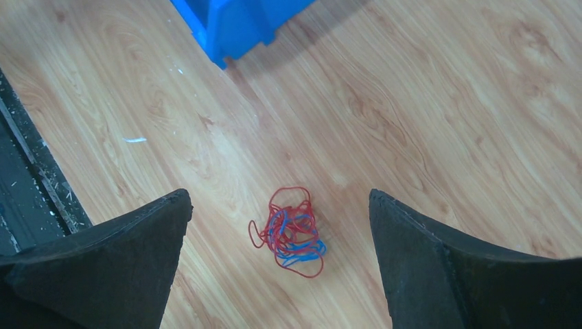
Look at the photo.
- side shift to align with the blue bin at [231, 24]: left 5.0 cm
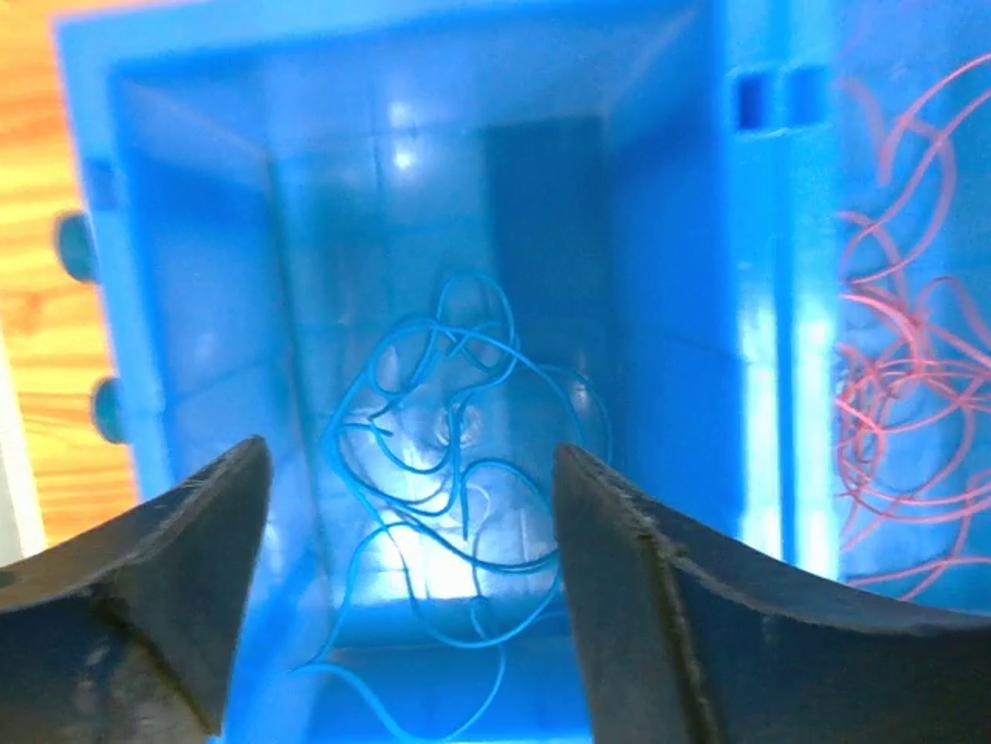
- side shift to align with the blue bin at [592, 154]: right 6.5 cm
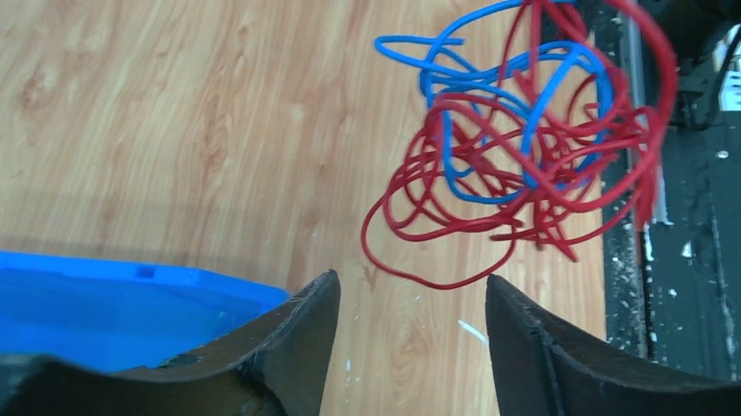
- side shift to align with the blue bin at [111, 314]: left 24.7 cm
